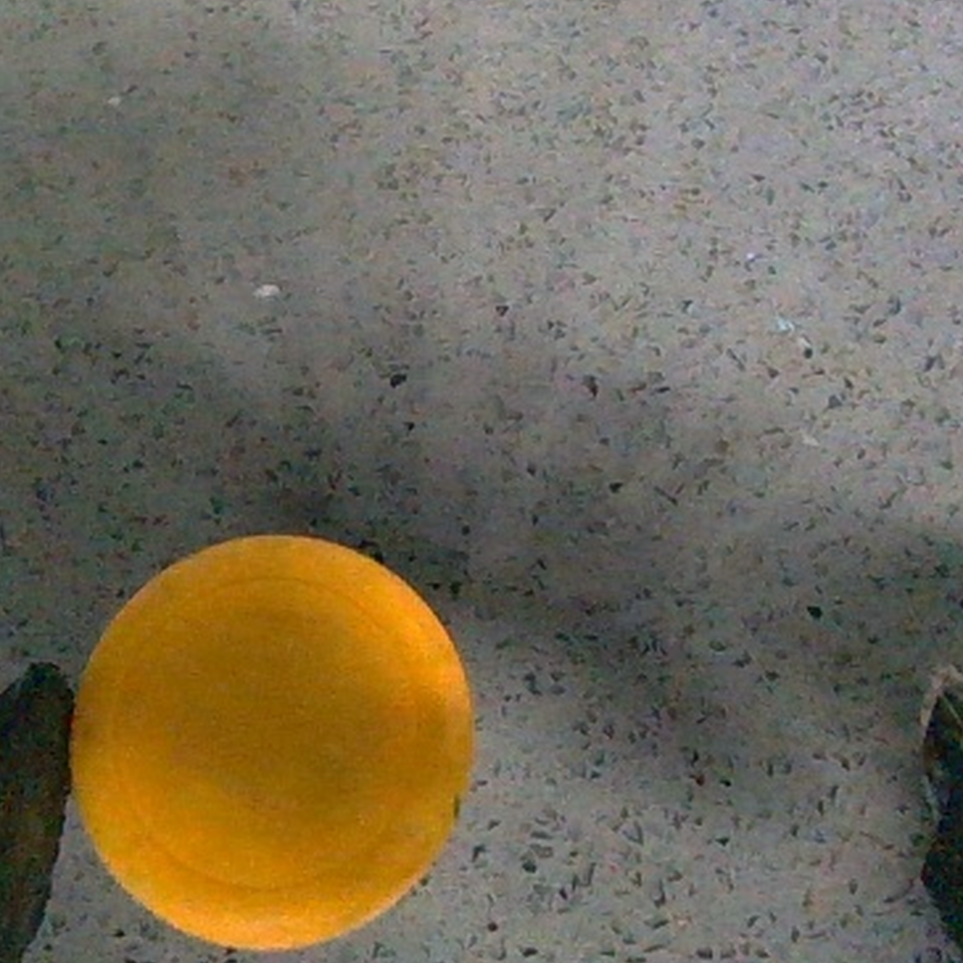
For the fingers to line up with the yellow button, the hand should shift 2.0 cm to the left.
